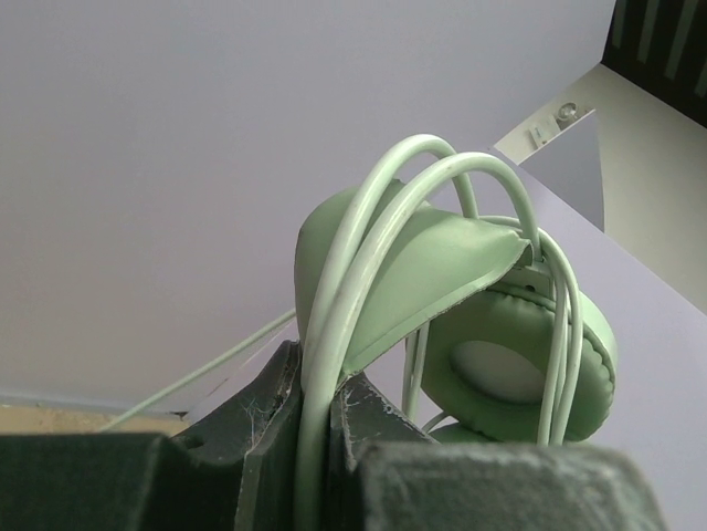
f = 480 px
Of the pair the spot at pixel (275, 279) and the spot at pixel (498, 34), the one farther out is the spot at pixel (275, 279).
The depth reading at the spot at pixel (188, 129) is 60.5 centimetres.
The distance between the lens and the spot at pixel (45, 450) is 3.2 centimetres.
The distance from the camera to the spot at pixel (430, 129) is 86.8 centimetres.
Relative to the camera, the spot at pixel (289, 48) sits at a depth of 60.1 centimetres.
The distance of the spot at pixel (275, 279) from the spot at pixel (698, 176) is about 217.5 centimetres.
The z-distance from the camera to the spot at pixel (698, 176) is 217.7 centimetres.
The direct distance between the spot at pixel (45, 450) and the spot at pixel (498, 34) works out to 89.2 centimetres.
